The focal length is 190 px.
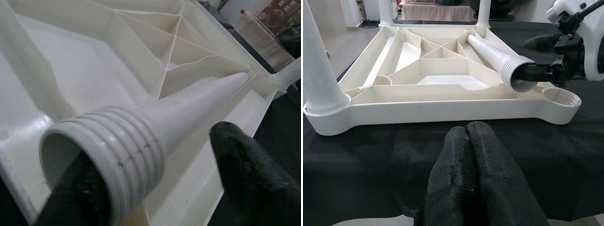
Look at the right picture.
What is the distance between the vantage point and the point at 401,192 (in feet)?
0.790

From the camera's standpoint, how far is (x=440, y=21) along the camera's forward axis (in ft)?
2.771

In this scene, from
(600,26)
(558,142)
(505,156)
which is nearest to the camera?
(505,156)

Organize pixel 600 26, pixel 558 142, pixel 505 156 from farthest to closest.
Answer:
pixel 558 142
pixel 600 26
pixel 505 156

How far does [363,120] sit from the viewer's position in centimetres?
25.5

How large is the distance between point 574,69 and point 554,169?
129 mm

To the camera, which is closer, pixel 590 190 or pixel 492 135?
pixel 492 135

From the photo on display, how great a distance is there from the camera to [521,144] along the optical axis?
25.8 cm

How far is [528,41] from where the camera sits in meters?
0.287

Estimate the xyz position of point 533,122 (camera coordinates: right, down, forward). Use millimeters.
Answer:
(124, 14, 295)

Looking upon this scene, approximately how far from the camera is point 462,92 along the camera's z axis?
0.307 meters

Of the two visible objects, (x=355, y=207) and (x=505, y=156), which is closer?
(x=505, y=156)

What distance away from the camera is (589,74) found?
8.60 inches

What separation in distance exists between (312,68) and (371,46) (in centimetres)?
28.7

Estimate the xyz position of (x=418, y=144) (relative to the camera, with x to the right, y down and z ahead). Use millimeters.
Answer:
(-48, 41, 247)

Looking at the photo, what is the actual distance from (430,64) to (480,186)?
0.366 m

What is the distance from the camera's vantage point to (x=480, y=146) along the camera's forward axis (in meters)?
0.071

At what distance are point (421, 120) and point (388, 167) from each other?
7.8 centimetres

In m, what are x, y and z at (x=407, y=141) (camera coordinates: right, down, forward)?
(-0.063, 0.037, 0.250)

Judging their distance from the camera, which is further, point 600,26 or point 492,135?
point 600,26

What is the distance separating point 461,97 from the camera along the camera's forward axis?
30.8 centimetres

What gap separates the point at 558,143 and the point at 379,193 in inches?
9.86
